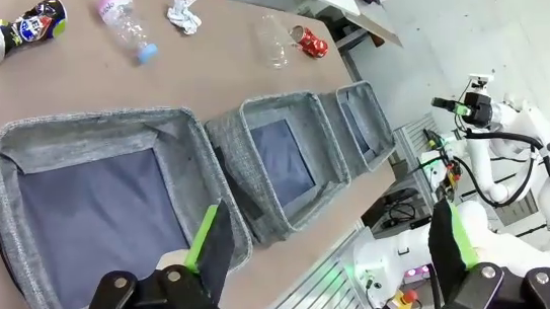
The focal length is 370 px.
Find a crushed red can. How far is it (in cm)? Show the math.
Location: (309, 43)
Edge pixels: (292, 29), (324, 54)
Size in pixels = sqrt((324 - 292)**2 + (54 - 29)**2) = 41 px
Real size ~ 11.6 cm
Depth = focal length * real size / size in pixels = 370 * 11.6 / 41 = 104.7 cm
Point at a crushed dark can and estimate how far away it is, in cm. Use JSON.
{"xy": [43, 22], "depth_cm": 35.4}
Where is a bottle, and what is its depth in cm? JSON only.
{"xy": [112, 2], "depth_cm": 46.5}
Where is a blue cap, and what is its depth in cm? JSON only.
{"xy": [149, 52], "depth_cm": 51.0}
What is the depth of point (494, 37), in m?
3.402
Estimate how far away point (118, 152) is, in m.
0.431
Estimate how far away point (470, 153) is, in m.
1.994
